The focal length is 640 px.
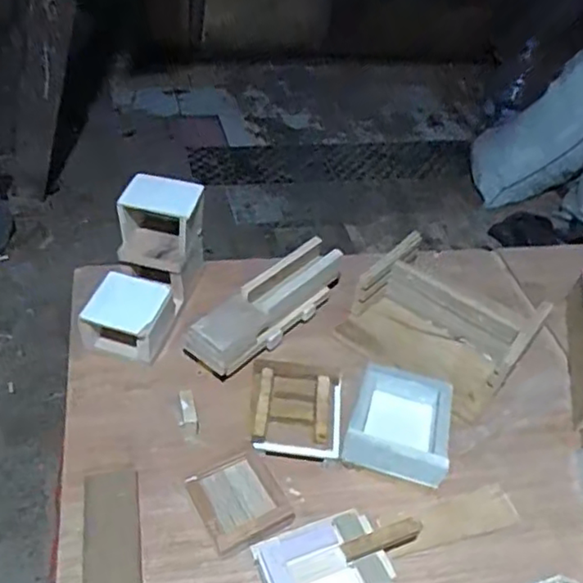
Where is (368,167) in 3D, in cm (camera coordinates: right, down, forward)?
(32.0, -51.5, 265.8)

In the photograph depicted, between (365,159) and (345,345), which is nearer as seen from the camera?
(345,345)

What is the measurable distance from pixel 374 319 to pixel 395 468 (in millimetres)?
280

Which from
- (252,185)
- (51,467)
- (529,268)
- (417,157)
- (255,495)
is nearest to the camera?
(255,495)

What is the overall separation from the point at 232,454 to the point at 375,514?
19.7cm

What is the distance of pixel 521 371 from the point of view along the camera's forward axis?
1062 mm

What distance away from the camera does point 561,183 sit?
253.1 centimetres

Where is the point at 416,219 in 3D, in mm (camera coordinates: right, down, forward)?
(489, -285, 2515)

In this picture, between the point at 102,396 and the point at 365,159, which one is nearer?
the point at 102,396

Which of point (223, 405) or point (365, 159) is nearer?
point (223, 405)

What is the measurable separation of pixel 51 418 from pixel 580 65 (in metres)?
2.316

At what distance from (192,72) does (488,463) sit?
7.745ft

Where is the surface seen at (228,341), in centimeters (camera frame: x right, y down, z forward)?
(-9.1, 7.2, 91.0)

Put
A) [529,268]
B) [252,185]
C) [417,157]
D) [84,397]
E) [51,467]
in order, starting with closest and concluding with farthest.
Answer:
[84,397]
[529,268]
[51,467]
[252,185]
[417,157]

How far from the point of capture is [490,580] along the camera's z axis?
76.7cm

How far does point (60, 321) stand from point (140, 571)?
1232 millimetres

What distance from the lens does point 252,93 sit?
282.9cm

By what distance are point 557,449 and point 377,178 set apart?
1.867 metres

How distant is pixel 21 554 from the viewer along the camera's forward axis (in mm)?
1392

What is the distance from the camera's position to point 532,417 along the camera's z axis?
0.960 metres

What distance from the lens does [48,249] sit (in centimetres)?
201.2

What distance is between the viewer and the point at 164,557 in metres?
0.730

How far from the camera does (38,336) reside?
1.822 metres
